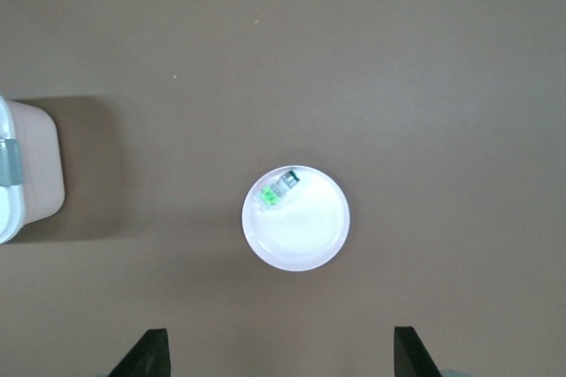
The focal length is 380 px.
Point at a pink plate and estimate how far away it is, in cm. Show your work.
Position in the image: (313, 243)
Edge pixels: (258, 180), (334, 256)
Span in the image = sqrt((334 - 258)^2 + (256 - 180)^2) = 107 px
True span: about 18.6 cm
Depth = focal length * true span / span in the image = 380 * 18.6 / 107 = 66.1 cm
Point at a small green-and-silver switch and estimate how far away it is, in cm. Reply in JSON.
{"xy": [280, 188], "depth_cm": 64.4}
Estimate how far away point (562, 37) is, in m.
0.619
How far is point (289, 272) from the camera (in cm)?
68.8
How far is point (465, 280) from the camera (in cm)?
67.4
